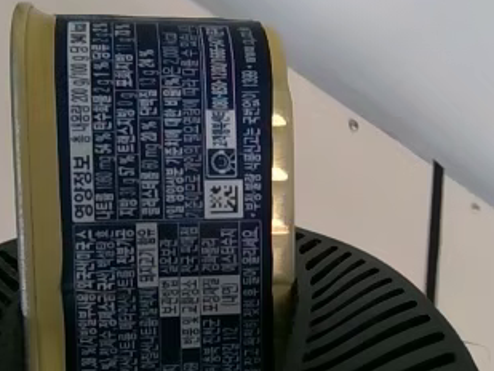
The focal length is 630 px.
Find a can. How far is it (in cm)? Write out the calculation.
Position in the image: (168, 341)
Endpoints: (19, 256), (294, 246)
Apparent span = sqrt((294 - 19)**2 + (256 - 246)**2) = 275 px
Actual span ~ 4.6 cm
Distance from the camera = focal length * actual span / apparent span = 630 * 4.6 / 275 = 10.5 cm
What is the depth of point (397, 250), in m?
0.750
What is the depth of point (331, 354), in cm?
9.4
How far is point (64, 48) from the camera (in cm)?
10.1
